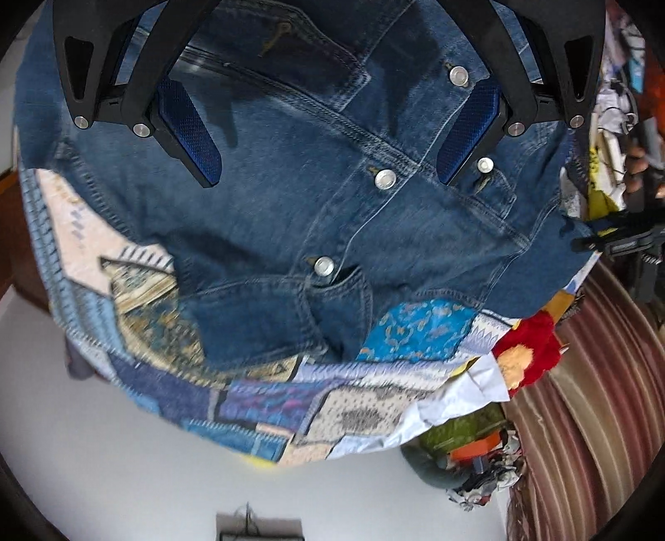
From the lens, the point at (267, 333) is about 0.22 m away.
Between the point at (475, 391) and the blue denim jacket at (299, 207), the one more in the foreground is the blue denim jacket at (299, 207).
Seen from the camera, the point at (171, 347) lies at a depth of 0.24 m.
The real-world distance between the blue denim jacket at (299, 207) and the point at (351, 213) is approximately 0.04 m.
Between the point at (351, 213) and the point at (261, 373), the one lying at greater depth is the point at (261, 373).
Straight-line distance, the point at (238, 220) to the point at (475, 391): 0.63 m.
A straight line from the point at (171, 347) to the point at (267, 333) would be 0.13 m long.
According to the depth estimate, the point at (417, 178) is 0.19 m from the camera.
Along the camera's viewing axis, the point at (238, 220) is 0.19 m out.
